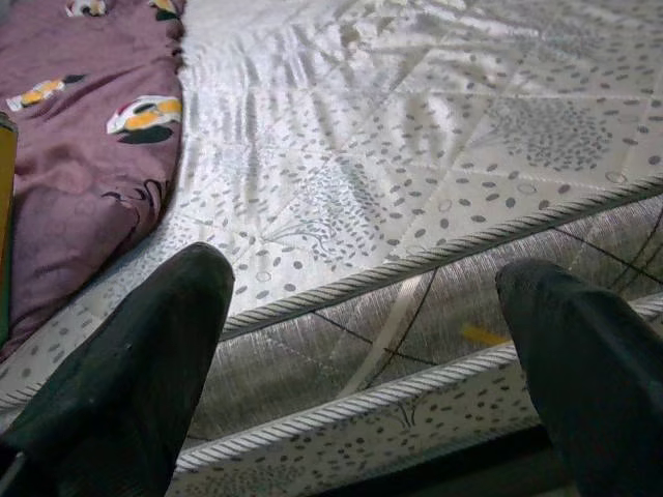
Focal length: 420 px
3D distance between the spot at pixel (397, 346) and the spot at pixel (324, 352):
4.3 centimeters
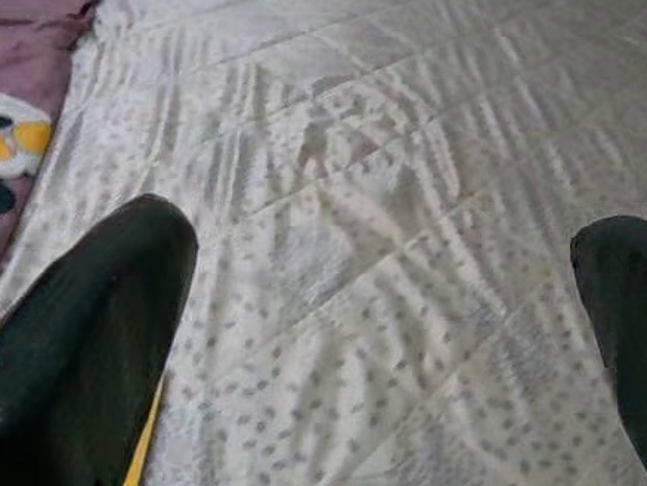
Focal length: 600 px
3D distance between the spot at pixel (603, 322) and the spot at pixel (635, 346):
1.0 centimeters
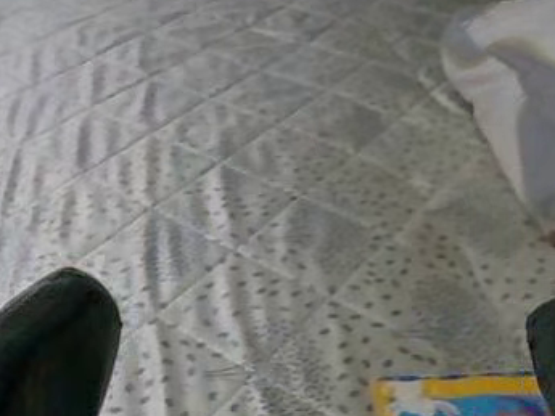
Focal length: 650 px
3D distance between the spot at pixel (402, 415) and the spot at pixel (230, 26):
65.0 centimeters
